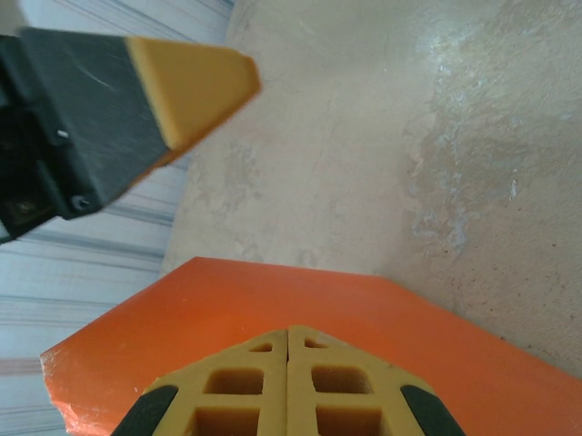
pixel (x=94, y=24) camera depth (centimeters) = 58
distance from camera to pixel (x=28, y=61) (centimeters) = 11
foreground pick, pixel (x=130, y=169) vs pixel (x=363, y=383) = pixel (x=363, y=383)
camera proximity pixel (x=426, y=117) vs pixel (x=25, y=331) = pixel (x=426, y=117)
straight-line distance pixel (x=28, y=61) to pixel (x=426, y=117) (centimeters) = 25
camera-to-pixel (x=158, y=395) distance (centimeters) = 6
